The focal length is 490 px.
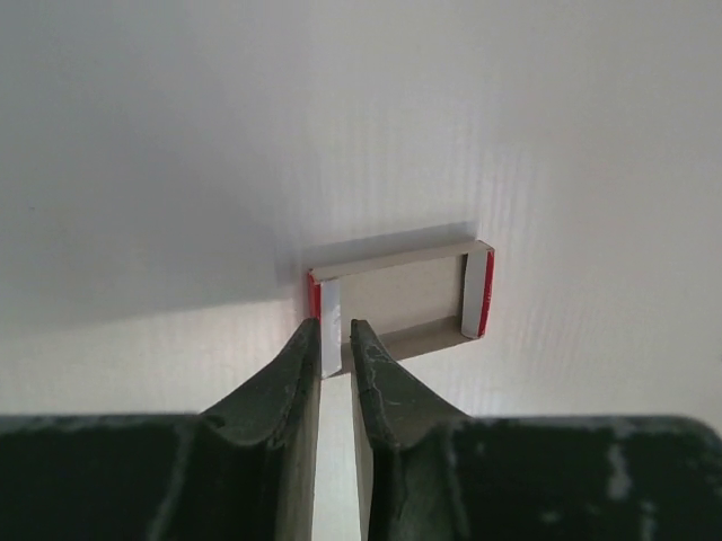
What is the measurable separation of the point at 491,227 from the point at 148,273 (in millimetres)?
120

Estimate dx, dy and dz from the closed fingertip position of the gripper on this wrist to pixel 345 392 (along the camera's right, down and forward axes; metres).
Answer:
(0.002, 0.028, 0.036)

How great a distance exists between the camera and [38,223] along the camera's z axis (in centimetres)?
12.1

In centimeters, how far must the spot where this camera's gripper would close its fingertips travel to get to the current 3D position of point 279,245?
3.2

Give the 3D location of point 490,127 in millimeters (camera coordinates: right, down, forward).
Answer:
(44, -48, 167)

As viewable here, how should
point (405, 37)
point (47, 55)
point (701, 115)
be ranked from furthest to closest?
1. point (701, 115)
2. point (405, 37)
3. point (47, 55)

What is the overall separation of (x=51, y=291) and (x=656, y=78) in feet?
0.72

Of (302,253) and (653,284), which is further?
(653,284)

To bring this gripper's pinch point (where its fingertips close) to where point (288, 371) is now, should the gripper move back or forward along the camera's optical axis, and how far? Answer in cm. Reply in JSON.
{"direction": "back", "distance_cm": 4.9}

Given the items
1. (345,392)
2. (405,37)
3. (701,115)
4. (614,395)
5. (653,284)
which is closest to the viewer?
(405,37)

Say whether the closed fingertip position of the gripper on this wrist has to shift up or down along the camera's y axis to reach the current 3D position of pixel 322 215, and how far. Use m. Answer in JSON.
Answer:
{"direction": "up", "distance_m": 0.036}

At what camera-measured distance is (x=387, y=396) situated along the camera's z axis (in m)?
0.09

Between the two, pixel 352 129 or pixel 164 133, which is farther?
pixel 352 129

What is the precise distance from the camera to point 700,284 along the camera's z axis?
0.836 ft

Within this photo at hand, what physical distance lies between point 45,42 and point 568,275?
198mm

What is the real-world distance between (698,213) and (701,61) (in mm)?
71

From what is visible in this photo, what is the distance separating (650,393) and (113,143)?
11.50 inches

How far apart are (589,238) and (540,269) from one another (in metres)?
0.03

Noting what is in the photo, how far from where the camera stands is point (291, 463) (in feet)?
0.22

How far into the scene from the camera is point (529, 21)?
0.16m

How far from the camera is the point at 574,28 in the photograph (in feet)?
0.54

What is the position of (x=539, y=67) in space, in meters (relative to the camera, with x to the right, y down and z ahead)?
(0.060, -0.068, 0.166)

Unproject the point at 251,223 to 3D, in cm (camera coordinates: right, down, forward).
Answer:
(-3.3, -1.4, 14.5)

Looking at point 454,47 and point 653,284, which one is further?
point 653,284

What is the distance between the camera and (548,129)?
0.18m

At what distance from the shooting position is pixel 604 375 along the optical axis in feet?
0.82

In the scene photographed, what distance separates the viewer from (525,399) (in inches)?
9.14
